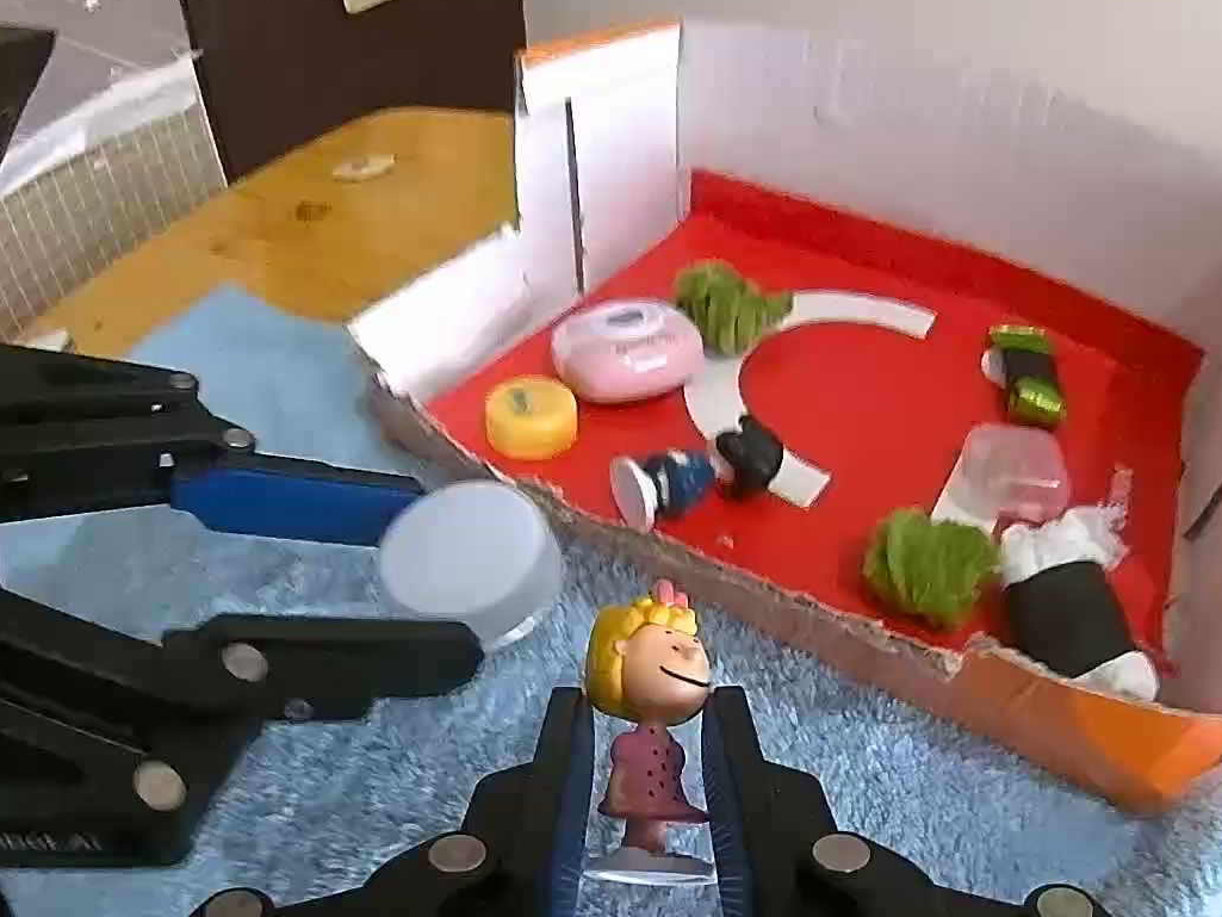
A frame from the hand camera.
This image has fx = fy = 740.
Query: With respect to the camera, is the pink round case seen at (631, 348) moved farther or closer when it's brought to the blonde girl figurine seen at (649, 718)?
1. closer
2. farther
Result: 1.
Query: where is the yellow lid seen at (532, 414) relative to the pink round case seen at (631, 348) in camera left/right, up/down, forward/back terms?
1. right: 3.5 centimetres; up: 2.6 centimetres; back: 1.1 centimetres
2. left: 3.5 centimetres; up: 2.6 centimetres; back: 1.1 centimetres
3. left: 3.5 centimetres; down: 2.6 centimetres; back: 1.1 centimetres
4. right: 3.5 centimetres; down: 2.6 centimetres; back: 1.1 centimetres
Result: 3.
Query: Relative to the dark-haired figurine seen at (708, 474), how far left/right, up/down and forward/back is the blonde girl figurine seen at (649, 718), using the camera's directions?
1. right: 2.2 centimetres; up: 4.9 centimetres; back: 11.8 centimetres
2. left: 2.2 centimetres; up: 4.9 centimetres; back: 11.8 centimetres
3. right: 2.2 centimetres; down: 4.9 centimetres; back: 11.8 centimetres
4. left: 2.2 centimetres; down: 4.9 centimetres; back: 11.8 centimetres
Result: 4.
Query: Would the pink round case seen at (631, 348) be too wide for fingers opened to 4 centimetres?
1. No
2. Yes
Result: 2.
